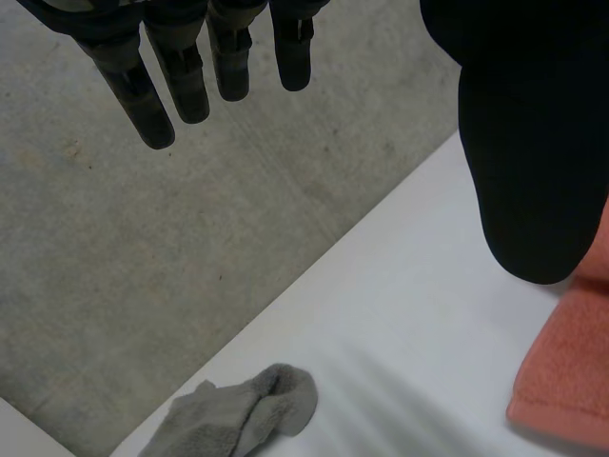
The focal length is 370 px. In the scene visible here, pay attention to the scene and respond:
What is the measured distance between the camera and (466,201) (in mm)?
513

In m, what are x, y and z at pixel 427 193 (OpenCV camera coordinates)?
(0.206, -0.064, 0.629)

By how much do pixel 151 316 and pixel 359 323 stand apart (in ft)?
1.245

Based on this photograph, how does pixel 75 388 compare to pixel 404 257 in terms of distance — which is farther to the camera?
pixel 75 388

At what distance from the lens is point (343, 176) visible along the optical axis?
0.738 metres

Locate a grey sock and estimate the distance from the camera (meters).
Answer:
(244, 414), 0.361 meters

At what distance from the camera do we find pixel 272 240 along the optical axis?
2.289 ft

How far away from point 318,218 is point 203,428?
44.7 cm

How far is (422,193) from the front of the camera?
2.119 feet

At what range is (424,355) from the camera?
33.2cm

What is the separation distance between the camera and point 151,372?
2.095 ft

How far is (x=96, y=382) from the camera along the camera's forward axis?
611 millimetres

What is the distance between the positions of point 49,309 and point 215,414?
0.382m

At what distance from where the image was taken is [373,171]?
0.759 meters

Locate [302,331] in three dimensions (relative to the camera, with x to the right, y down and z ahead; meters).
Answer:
(-0.005, 0.140, 0.521)

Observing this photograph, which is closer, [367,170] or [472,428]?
[472,428]

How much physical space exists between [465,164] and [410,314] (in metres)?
0.346

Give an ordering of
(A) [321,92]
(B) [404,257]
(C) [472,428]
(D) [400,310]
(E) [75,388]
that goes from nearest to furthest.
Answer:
(C) [472,428] < (D) [400,310] < (B) [404,257] < (E) [75,388] < (A) [321,92]
